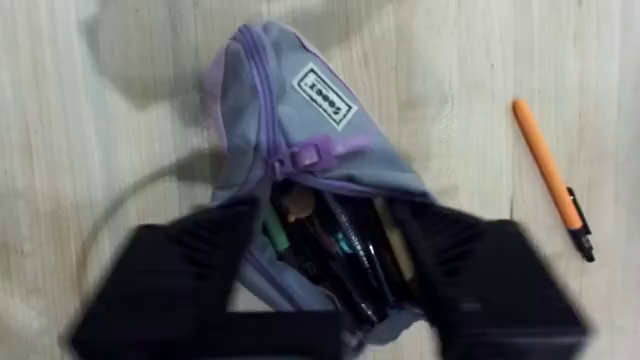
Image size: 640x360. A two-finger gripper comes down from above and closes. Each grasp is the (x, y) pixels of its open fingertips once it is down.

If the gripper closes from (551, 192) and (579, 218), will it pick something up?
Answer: No

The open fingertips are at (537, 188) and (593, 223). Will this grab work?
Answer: No

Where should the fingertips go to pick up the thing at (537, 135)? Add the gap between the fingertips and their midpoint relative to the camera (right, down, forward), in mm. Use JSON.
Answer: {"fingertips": [[532, 220], [591, 174]], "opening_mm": 62, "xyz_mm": [190, 18, 293]}

